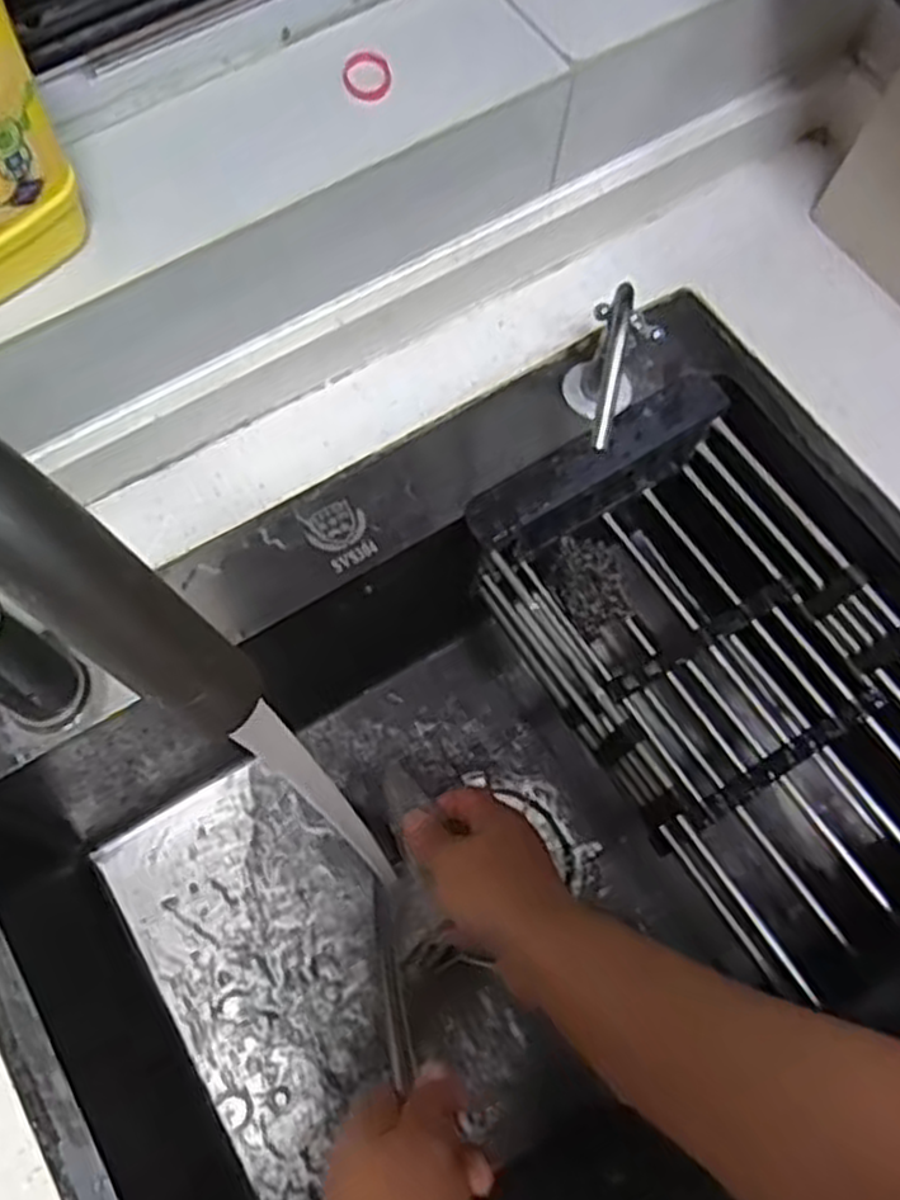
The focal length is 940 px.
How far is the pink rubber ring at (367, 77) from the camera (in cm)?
52.7
